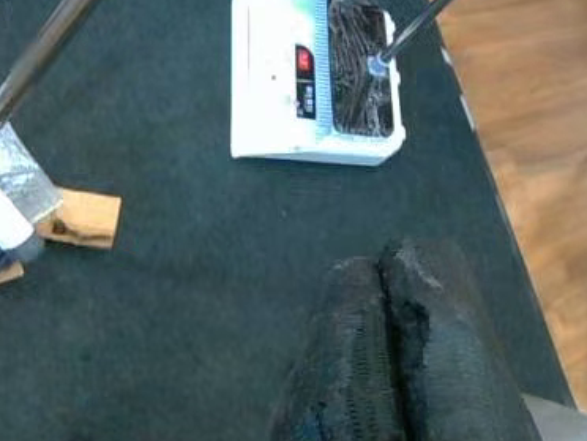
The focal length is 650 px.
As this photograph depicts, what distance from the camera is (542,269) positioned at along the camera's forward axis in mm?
922

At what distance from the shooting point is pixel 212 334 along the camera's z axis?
29.31 inches

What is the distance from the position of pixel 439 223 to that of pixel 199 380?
0.381 m

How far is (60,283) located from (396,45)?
0.479 metres

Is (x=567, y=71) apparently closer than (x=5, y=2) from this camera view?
No

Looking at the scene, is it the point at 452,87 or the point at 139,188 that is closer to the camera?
the point at 139,188

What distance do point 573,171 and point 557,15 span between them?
0.987 ft

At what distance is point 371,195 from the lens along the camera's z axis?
33.68 inches

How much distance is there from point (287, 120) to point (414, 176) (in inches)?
7.76

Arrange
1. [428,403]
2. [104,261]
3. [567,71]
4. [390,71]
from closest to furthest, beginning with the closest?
1. [428,403]
2. [104,261]
3. [390,71]
4. [567,71]

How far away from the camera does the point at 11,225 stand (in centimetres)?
59.7

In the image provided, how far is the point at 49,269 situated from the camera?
707 mm

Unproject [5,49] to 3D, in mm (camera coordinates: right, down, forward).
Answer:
(-333, -199, 752)

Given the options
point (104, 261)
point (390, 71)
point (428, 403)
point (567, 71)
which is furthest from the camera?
point (567, 71)

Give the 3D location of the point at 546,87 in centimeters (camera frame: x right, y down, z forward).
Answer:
(42.5, -22.2, 102.3)

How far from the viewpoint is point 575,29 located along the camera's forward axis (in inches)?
42.63

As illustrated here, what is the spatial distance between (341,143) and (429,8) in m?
0.199

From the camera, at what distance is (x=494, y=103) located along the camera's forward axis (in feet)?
3.201

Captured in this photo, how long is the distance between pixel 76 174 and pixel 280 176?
242 mm

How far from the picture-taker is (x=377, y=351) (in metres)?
0.071

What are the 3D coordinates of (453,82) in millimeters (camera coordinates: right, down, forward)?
(247, -211, 951)

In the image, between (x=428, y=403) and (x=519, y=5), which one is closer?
(x=428, y=403)

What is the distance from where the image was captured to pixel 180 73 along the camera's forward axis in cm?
81.5
